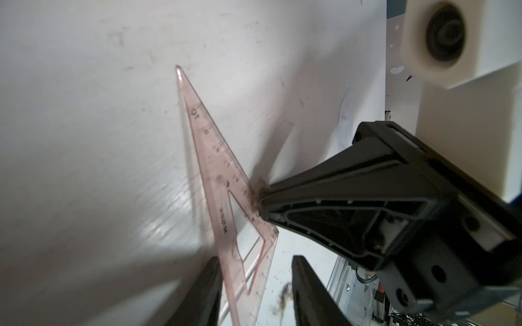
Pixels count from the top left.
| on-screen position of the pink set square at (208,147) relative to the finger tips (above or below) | above |
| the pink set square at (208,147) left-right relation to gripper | left |
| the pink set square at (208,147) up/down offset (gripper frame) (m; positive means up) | 0.05 |
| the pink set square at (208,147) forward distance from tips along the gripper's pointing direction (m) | 0.02 |
